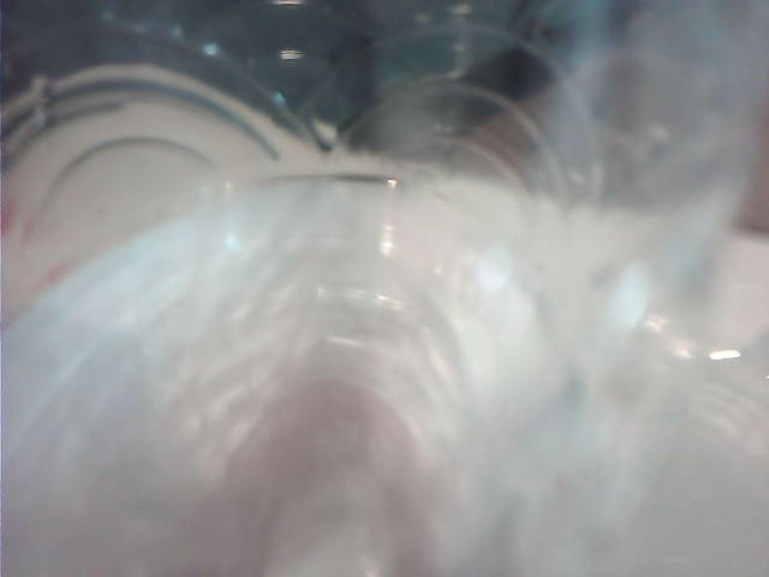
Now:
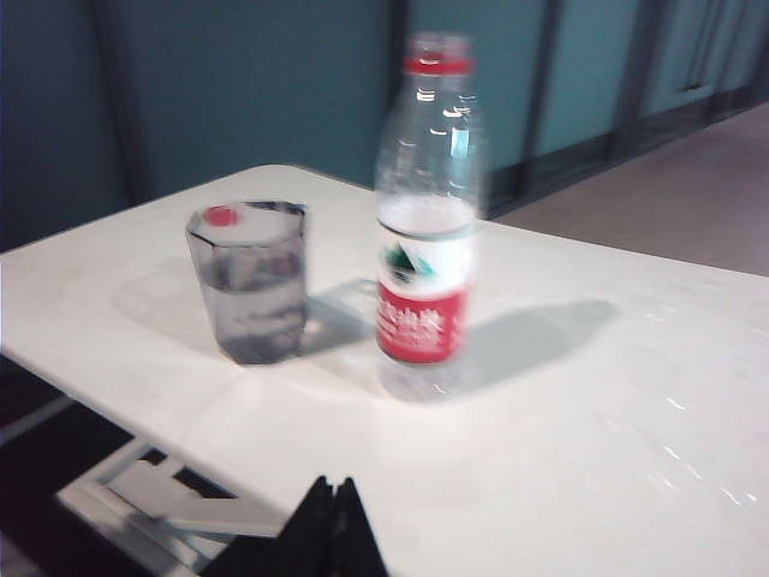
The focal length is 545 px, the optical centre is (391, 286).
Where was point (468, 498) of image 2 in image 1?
out of view
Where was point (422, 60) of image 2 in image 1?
out of view
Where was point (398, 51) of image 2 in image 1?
out of view
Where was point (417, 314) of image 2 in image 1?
out of view
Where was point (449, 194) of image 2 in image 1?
out of view
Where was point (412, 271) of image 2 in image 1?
out of view
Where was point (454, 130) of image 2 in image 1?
out of view
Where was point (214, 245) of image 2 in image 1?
out of view
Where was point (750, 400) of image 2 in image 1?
out of view
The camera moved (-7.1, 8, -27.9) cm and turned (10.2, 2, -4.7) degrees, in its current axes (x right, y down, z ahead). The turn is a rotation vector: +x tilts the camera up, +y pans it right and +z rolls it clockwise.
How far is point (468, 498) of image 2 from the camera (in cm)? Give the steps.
In image 1: out of view, so can't triangulate
Estimated depth ≈ 30.4 cm
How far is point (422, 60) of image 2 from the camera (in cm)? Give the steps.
In image 1: out of view, so can't triangulate
Estimated depth ≈ 27.7 cm
